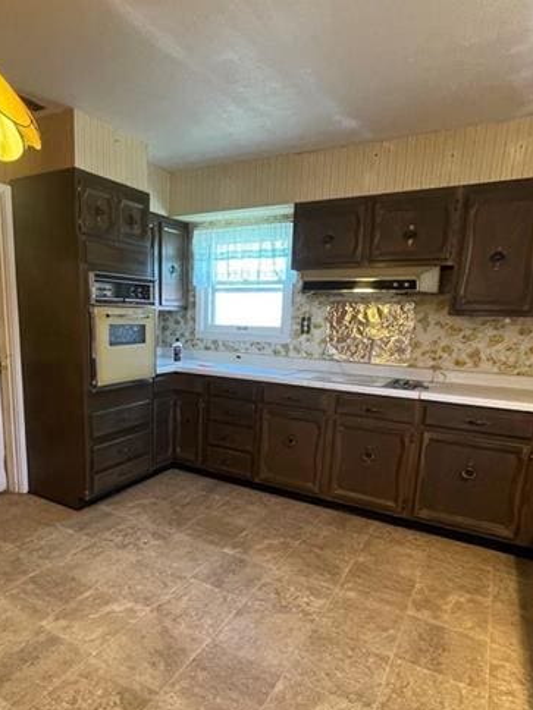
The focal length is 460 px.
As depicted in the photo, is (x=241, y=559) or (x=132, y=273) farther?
(x=132, y=273)

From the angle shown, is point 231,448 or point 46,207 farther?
point 231,448

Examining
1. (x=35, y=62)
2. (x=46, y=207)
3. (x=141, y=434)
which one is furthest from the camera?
(x=141, y=434)

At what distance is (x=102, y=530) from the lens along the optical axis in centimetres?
276

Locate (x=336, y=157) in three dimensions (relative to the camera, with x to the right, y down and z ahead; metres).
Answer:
(0.46, -1.36, 3.57)

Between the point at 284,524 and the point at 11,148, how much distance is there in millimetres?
2599

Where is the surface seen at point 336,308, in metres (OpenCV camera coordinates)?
(0.54, -0.34, 3.91)

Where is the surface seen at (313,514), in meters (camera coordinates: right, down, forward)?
(0.32, 1.16, 3.27)

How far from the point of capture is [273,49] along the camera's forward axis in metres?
2.29

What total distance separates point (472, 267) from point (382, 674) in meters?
2.44

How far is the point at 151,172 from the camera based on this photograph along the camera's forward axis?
394 cm

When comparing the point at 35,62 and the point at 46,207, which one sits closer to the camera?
the point at 35,62

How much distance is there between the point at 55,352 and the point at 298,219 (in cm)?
204

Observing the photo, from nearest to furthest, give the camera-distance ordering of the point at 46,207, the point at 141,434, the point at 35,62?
the point at 35,62 → the point at 46,207 → the point at 141,434

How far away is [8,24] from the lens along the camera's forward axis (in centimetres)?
198

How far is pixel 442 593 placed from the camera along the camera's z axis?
7.98 feet

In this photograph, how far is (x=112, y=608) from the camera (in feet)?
6.65

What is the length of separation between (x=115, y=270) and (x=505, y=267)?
2.50m

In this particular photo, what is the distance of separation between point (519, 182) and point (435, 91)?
81cm

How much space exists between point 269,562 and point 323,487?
899mm

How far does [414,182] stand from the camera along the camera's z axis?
3364 mm

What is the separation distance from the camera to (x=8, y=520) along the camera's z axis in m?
2.78

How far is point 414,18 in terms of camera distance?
6.89 feet
